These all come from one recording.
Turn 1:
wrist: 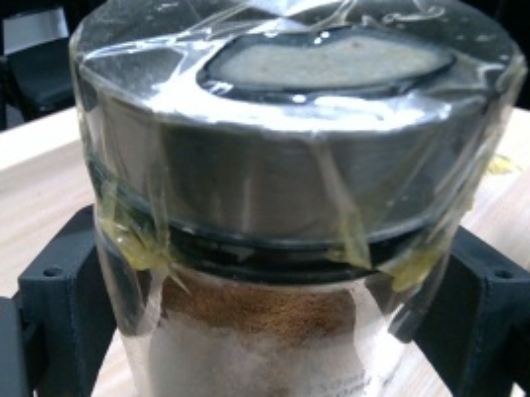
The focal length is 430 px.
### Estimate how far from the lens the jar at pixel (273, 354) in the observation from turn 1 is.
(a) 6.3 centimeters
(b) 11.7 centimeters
(a) 6.3 centimeters

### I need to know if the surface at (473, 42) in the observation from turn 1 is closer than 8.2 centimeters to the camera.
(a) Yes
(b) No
(a) Yes

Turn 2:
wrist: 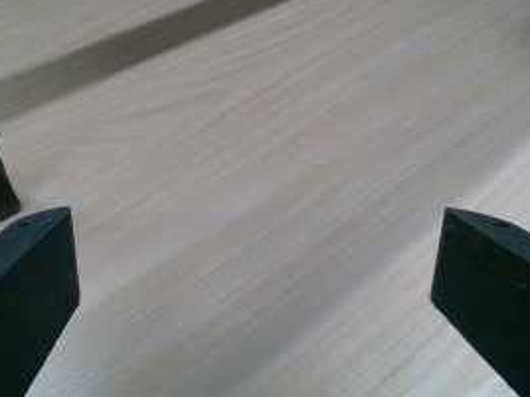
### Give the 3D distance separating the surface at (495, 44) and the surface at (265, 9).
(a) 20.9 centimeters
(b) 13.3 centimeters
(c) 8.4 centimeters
(a) 20.9 centimeters

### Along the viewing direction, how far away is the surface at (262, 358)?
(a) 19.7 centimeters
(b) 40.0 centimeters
(a) 19.7 centimeters

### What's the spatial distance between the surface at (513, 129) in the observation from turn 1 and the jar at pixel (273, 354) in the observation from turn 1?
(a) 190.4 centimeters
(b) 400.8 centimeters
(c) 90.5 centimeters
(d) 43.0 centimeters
(d) 43.0 centimeters

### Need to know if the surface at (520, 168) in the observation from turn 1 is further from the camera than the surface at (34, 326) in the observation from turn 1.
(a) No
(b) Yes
(b) Yes

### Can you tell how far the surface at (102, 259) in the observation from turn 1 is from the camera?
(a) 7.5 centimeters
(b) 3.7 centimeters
(a) 7.5 centimeters

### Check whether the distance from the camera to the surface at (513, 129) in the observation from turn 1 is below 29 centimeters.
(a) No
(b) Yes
(a) No

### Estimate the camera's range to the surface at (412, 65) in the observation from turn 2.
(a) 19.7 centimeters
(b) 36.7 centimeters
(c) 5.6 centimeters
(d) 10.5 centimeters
(b) 36.7 centimeters

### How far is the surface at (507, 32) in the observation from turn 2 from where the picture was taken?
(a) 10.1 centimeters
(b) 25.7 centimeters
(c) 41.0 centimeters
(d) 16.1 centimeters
(c) 41.0 centimeters

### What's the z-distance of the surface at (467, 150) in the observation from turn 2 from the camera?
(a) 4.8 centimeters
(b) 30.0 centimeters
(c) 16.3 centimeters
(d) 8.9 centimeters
(b) 30.0 centimeters

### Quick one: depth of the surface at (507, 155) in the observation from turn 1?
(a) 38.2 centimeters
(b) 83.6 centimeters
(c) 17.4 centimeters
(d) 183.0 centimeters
(a) 38.2 centimeters

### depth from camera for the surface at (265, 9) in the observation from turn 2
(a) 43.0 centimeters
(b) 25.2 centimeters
(a) 43.0 centimeters

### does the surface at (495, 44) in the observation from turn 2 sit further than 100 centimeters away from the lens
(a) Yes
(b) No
(b) No

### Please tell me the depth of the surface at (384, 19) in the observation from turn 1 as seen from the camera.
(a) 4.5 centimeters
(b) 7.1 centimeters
(b) 7.1 centimeters

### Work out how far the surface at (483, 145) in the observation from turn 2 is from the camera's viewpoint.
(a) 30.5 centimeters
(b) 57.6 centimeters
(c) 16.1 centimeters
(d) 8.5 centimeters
(a) 30.5 centimeters

